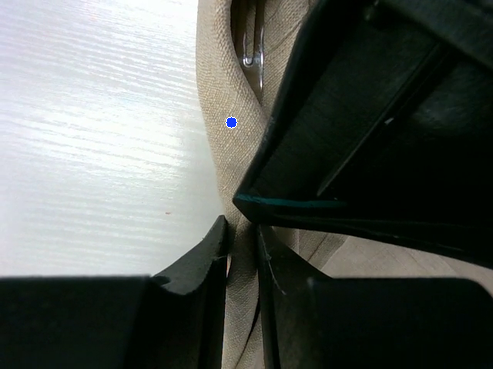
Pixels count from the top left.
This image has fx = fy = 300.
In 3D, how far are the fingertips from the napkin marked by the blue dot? 5.4 cm
